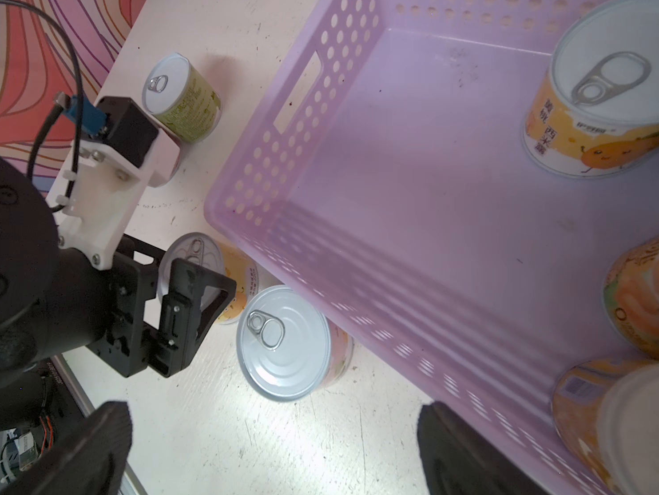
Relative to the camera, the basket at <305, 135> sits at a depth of 11.5 inches.
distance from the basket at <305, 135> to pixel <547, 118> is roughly 7.0 inches
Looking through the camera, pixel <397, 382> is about 9.6 inches away.
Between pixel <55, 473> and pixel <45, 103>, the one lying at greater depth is pixel <45, 103>.
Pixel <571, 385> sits 7.7 inches from the camera.
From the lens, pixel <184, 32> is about 17.5 inches away.
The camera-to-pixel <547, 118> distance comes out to 8.6 inches.
